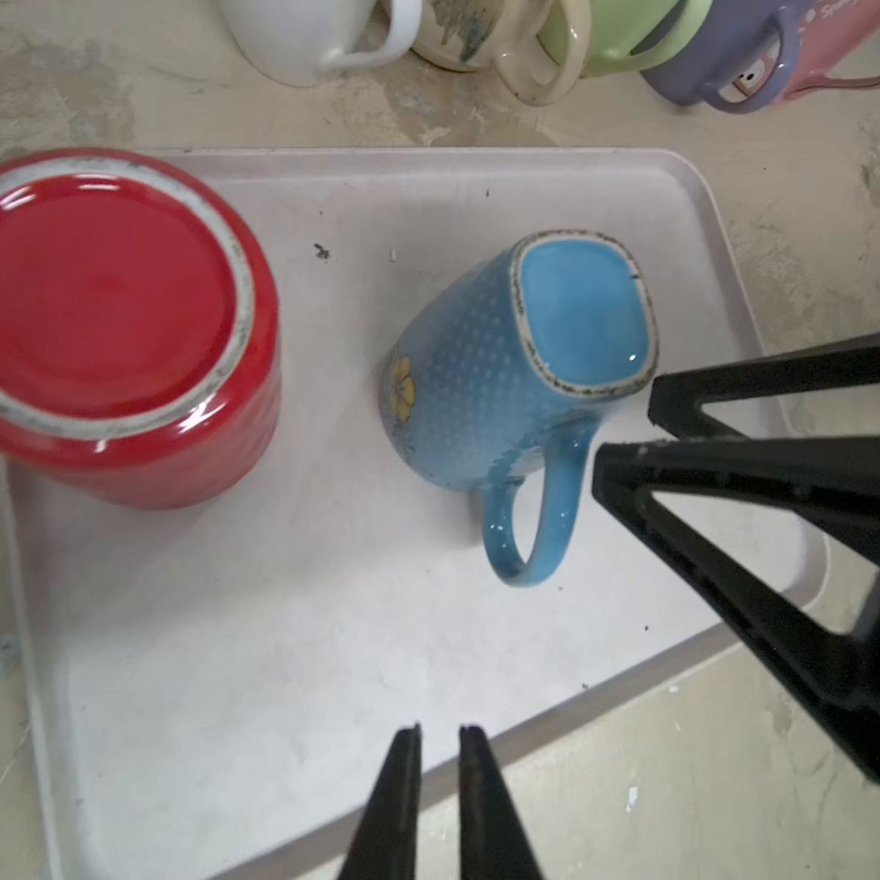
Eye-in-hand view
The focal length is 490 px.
Q1. What translation, sideways and vertical only, points the jaws at the glossy red ceramic mug at x=91, y=306?
A1. Left by 3.1 inches and up by 2.4 inches

Q2. What is the remaining forward travel for the fingers to reach the glossy red ceramic mug at x=91, y=306?
A2. 1.9 inches

Q3. Would the gripper still be short of the tray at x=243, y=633 after advancing 2 inches in the direction it points? (yes/no)
A3. Yes

Q4. Tell me if the tray is further right than the fingers. (yes/no)
A4. No

Q5. Am I to the right of the speckled blue ceramic mug at x=516, y=361, meaning I should slide left? (yes/no)
A5. No

Q6. Distance from the jaw tips to the speckled blue ceramic mug at x=516, y=361 along the approach axis?
A6. 2.8 inches

